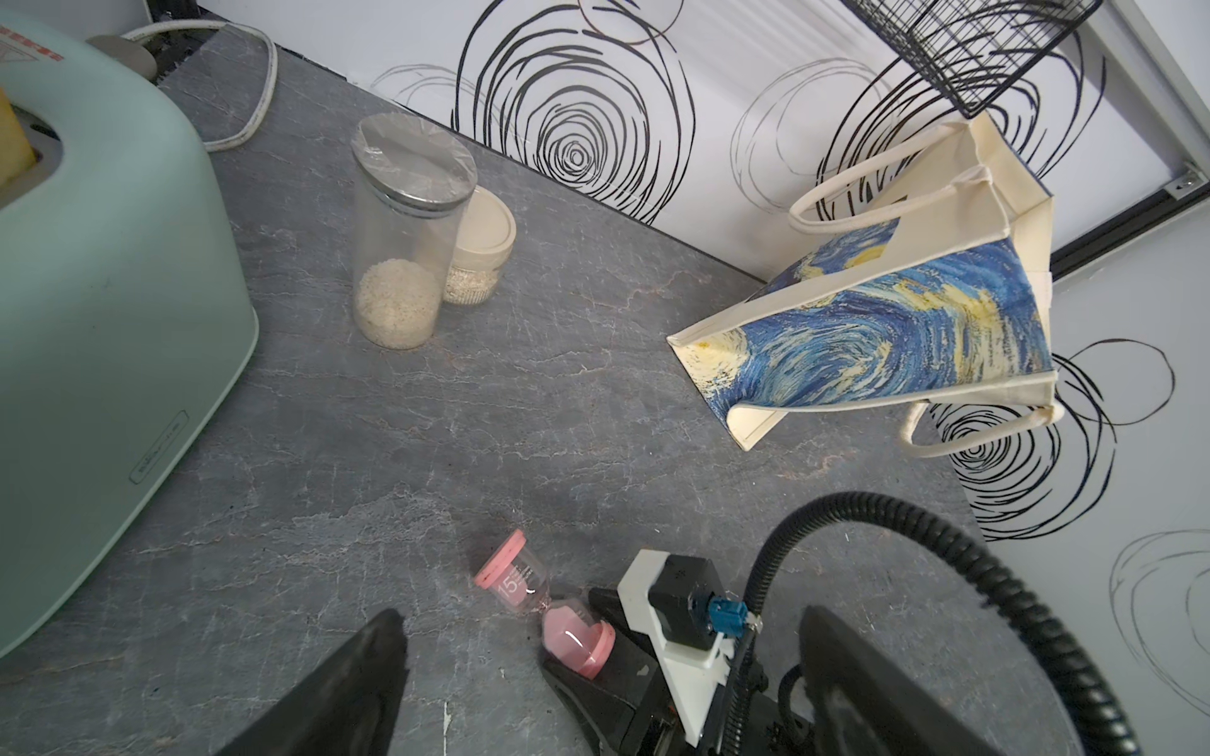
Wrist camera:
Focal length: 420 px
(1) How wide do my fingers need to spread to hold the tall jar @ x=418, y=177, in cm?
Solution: 6.4 centimetres.
